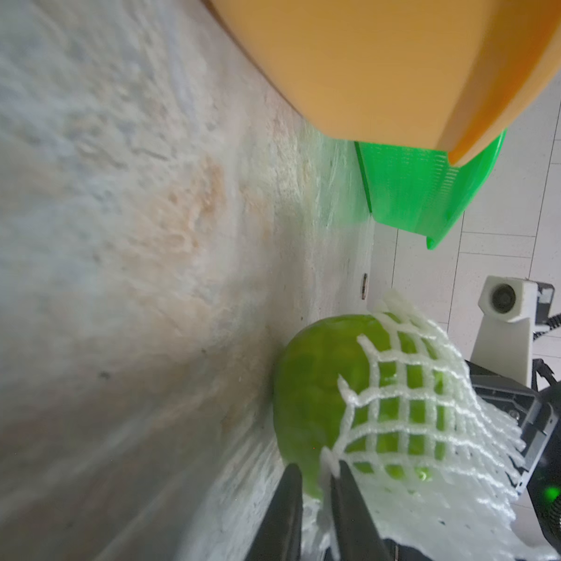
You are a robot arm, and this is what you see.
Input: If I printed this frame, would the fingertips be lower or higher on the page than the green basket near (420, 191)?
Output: lower
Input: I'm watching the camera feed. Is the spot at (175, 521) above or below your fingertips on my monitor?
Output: below
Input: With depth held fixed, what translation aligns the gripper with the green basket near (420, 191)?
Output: 3.7 inches to the right, then 1.4 inches up
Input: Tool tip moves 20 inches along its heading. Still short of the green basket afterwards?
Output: no
